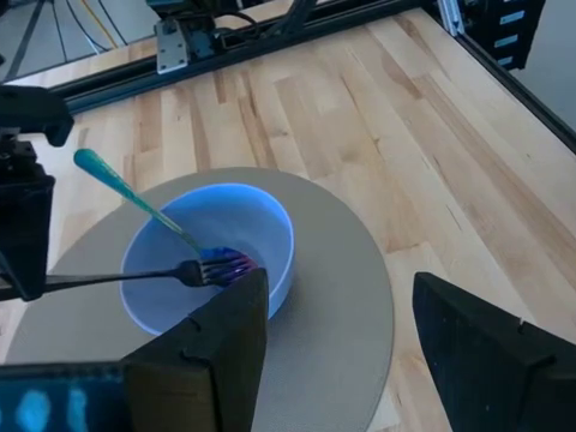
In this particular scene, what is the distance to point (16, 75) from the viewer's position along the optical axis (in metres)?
2.623

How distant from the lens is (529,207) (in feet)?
1.207

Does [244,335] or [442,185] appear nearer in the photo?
[244,335]

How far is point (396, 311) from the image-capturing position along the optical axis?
0.337 metres

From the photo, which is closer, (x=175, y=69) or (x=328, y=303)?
(x=328, y=303)

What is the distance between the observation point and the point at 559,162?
0.390 metres

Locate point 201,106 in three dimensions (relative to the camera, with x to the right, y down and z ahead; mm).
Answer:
(-127, -162, 582)

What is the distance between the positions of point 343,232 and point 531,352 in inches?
13.25

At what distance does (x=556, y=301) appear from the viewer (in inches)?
12.20

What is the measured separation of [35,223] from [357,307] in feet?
0.833

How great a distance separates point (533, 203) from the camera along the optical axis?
36.9cm

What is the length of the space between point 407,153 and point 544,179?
0.143 m

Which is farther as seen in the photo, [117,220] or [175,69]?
[175,69]

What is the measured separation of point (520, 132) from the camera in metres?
0.424

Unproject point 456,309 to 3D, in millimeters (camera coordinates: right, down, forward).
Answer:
(35, 19, 79)

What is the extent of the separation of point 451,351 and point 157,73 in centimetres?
65.0

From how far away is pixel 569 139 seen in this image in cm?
40.0

